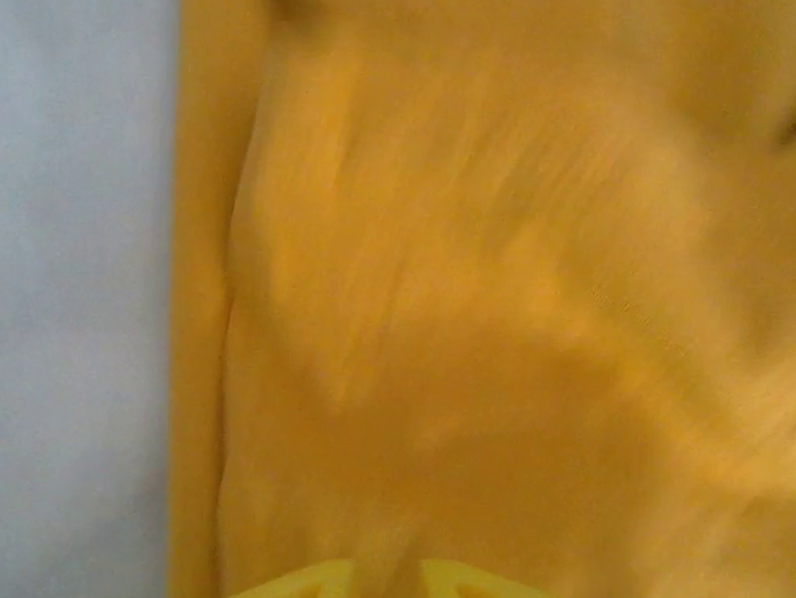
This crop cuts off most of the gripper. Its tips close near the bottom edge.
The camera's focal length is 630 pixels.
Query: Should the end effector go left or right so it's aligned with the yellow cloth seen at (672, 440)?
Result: Right
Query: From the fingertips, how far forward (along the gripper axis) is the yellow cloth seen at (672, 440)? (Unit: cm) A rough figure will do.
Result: About 5 centimetres
